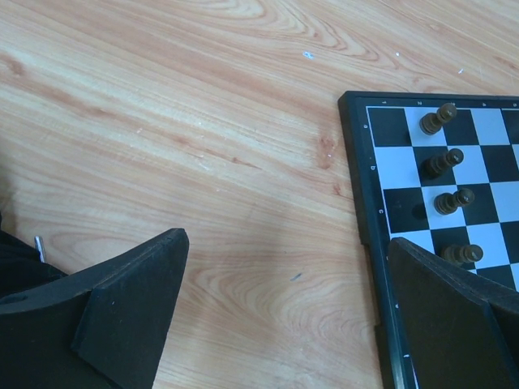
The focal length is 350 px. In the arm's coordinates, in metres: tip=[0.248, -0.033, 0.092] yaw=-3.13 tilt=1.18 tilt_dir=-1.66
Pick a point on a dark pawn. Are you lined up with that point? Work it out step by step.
Dark pawn: at (433, 121)
Going straight down, the gripper lands at: (255, 262)
Error right in the image ≈ 0.123 m
Error up in the image ≈ 0.107 m
Image right, in the arm's axes = (cos(yaw), sin(yaw)) = (cos(-3.13), sin(-3.13)) = (-1.000, -0.012)
Image up, in the arm's axes = (-sin(yaw), cos(yaw)) = (0.012, -1.000)
Move = error right × image right + error up × image up = 0.123 × (-1.000, -0.012) + 0.107 × (0.012, -1.000) = (-0.122, -0.108) m
Target = tip + move = (0.248, -0.033) + (-0.122, -0.108) = (0.126, -0.141) m
Distance to move = √((-0.122)² + (-0.108)²) = 0.163 m
Lined up (within 0.02 m)? 0.163 ≥ 0.02, so no
